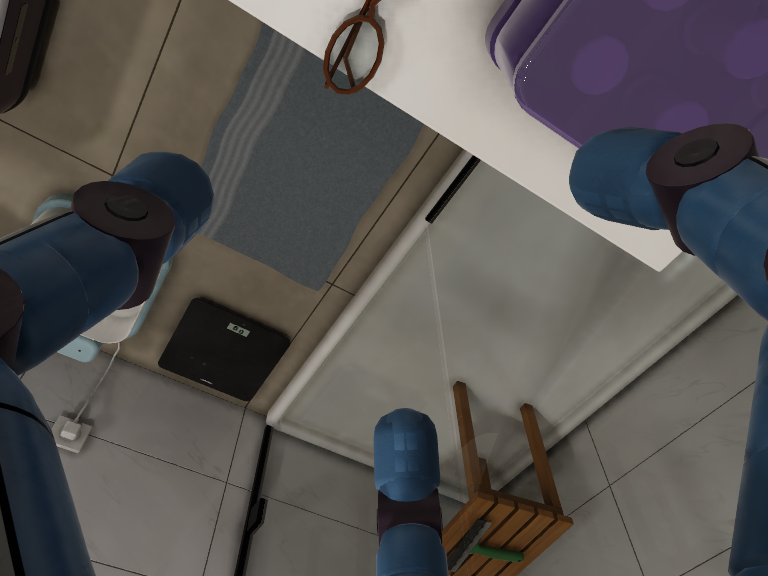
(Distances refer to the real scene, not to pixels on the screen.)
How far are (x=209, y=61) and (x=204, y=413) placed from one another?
101.6cm

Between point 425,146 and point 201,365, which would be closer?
point 425,146

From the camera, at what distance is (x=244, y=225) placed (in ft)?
4.753

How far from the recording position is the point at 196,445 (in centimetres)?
164.5

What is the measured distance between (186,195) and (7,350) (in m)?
0.047

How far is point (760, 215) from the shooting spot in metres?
0.077

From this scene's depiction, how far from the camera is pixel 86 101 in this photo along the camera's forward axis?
49.96 inches

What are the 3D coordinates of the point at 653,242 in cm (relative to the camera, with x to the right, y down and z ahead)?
(23.2, -3.9, 49.5)

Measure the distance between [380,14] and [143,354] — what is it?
154.2cm

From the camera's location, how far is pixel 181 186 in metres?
0.109

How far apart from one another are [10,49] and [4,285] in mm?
1218

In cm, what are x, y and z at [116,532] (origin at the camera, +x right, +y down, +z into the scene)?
(-63.2, 57.7, 136.1)

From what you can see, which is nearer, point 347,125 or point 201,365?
point 347,125

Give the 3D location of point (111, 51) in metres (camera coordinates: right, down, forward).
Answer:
(-0.571, -0.496, 1.208)

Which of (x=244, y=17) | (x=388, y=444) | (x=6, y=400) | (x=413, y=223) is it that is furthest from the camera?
(x=413, y=223)

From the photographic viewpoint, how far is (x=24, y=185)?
1.386m

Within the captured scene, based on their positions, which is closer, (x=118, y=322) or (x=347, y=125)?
(x=347, y=125)

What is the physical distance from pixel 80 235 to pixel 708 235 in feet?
0.305

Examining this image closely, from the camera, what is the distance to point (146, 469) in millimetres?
1512

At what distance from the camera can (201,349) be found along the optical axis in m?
1.663

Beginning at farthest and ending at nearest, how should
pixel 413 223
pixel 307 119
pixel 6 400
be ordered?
pixel 413 223, pixel 307 119, pixel 6 400

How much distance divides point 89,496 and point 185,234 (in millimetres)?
1529

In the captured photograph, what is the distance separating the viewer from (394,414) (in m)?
0.161
